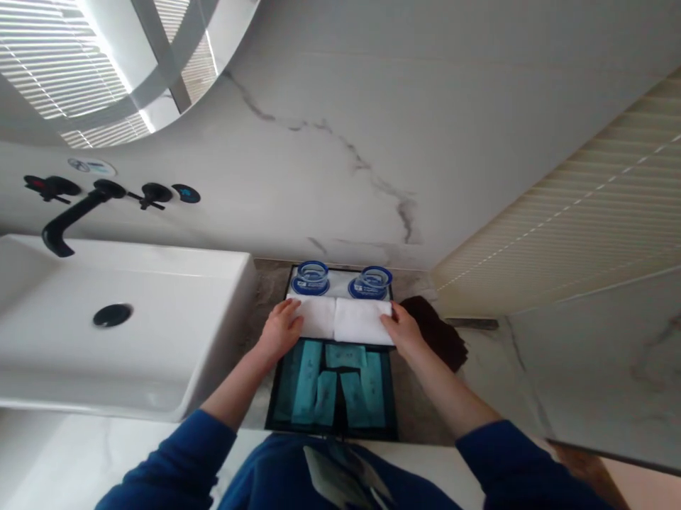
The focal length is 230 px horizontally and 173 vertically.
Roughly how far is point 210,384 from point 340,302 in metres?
0.294

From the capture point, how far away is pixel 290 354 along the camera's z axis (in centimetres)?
48.6

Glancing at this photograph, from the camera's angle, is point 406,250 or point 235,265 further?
point 406,250

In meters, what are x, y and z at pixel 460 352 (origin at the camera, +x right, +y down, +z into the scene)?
(0.275, 0.304, 0.560)

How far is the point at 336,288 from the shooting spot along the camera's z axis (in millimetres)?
575

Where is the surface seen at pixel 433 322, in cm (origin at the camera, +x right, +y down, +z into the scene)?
(22.8, 22.5, 59.6)

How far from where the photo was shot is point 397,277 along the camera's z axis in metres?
0.749

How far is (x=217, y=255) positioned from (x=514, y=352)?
1.829m

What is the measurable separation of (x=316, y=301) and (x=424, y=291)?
1.253ft

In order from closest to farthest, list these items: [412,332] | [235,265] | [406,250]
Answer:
[412,332] → [235,265] → [406,250]

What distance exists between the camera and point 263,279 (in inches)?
25.33

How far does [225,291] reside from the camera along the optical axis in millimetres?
508

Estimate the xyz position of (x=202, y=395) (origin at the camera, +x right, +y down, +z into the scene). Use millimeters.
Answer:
(-210, 287, 315)

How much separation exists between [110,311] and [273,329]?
0.453 metres

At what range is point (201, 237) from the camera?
54.3cm

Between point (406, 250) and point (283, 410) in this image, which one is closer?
point (283, 410)

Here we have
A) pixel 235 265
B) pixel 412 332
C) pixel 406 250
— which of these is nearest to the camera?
pixel 412 332

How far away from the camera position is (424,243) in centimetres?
63.0

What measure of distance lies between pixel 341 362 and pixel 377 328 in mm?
149

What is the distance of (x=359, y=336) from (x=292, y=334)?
0.141 meters

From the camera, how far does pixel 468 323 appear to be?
156.9 centimetres

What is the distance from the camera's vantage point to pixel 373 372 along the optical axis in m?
0.497
